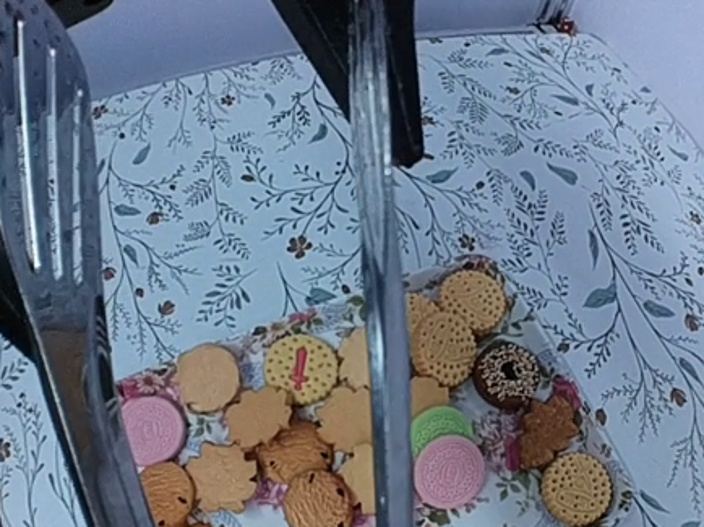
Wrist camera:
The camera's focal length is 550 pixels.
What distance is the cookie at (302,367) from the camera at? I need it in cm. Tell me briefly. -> From where the picture was taken, the cookie at (302,367) is about 34.0 centimetres away.
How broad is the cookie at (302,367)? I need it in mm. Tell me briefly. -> The estimated width of the cookie at (302,367) is 47 millimetres.
